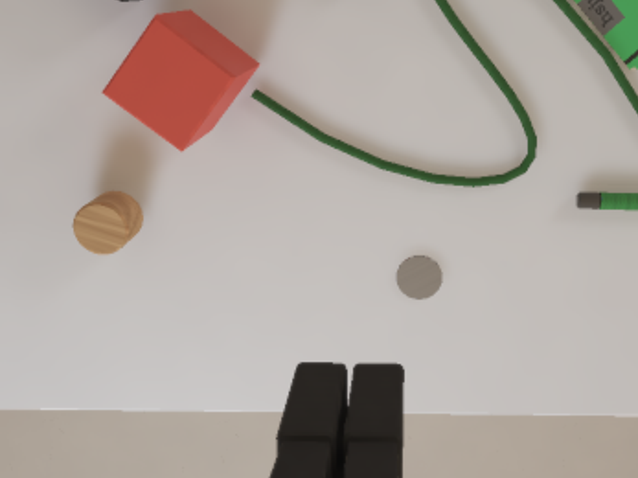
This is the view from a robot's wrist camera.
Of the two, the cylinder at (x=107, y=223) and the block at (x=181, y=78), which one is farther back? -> The cylinder sits farther back.
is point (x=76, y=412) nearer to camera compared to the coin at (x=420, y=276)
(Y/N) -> N
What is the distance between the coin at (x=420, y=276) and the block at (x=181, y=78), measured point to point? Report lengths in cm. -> Somewhere around 16.5 centimetres.
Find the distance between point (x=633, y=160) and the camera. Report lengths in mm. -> The camera is 422 millimetres from point (x=633, y=160).
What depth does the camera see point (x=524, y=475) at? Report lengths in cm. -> Looks like 130.9 centimetres.
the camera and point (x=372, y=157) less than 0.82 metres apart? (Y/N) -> Y
